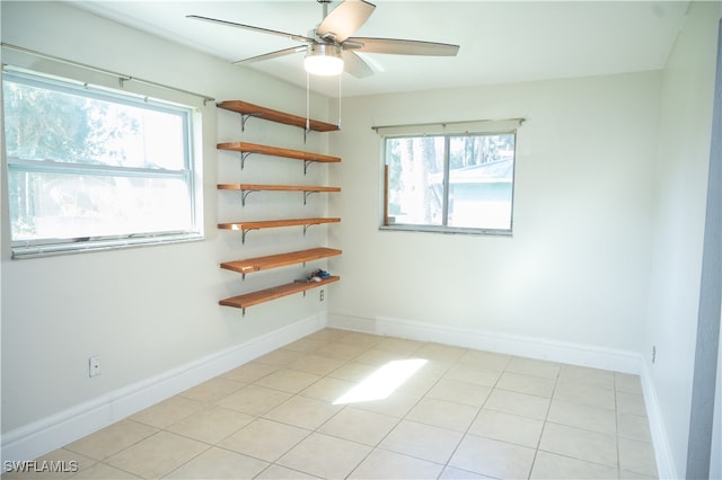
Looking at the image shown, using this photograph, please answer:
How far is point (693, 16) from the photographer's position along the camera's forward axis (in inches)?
91.3

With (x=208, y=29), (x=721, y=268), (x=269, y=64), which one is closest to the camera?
(x=721, y=268)

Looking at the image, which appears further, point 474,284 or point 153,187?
point 474,284

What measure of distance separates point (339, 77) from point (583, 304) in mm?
2762

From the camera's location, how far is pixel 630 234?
12.0 feet

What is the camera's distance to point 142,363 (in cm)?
297

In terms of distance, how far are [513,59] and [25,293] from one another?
3.30 metres

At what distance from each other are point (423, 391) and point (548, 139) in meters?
2.27

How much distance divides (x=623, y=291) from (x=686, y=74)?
1831mm

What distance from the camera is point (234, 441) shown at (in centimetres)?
261

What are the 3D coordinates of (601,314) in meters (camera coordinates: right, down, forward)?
(1.94, 0.61, 3.79)

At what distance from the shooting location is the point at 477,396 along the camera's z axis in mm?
3254

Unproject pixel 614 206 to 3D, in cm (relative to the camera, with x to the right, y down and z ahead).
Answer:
(199, -26, 368)

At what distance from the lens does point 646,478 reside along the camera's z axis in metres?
2.31

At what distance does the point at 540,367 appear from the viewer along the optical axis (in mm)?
3814

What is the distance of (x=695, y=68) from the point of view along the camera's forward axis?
86.4 inches

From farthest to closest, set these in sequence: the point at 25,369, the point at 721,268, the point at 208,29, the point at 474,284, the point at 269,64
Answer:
the point at 474,284
the point at 269,64
the point at 208,29
the point at 25,369
the point at 721,268

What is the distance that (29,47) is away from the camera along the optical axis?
2.31 metres

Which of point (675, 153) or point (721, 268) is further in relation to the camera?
point (675, 153)

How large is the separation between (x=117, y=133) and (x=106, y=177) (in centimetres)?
28

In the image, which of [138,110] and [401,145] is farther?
[401,145]

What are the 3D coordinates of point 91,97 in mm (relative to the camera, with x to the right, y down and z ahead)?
(-1526, -809, 2658)

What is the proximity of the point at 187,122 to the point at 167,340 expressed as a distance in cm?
151
